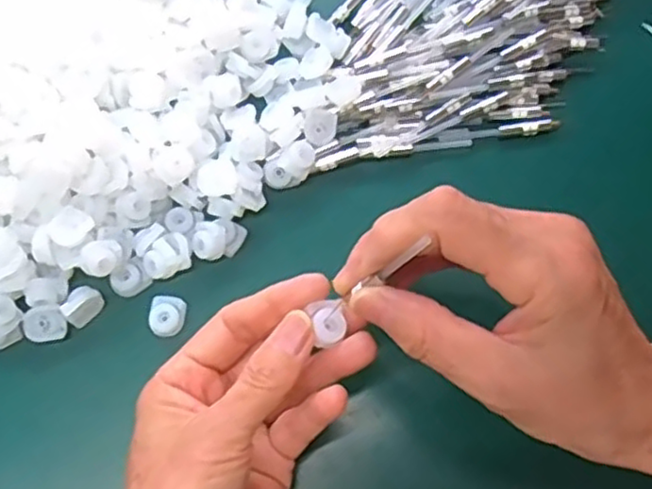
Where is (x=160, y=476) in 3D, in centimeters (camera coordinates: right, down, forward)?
(-5.8, 8.2, 24.4)

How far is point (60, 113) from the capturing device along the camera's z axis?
32.8 cm

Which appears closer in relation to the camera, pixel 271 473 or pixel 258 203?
pixel 271 473

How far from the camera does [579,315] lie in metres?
0.21

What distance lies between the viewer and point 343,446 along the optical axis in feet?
1.04

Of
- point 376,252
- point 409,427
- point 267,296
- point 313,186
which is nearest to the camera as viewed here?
point 376,252

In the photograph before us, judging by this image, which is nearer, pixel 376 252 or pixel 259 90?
pixel 376 252

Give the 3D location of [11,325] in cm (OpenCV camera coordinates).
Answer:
(-14.6, 3.7, 32.3)

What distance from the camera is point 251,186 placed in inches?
13.50

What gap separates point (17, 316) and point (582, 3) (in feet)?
1.11

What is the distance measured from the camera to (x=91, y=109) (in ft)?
1.09

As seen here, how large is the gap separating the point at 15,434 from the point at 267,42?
0.23 meters

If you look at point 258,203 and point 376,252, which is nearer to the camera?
point 376,252

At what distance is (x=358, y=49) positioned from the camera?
0.37m

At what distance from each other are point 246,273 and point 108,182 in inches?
3.11

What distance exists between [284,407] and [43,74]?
0.20 meters

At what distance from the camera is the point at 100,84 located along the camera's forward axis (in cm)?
33.8

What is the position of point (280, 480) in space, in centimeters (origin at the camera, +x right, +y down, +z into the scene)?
(-1.9, 9.8, 28.7)

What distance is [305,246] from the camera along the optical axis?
35.1 centimetres

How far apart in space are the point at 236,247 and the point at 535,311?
0.553 ft

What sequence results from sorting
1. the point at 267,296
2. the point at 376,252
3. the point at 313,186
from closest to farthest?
1. the point at 376,252
2. the point at 267,296
3. the point at 313,186

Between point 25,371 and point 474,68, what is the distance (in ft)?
0.90

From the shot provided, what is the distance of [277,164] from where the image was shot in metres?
0.34
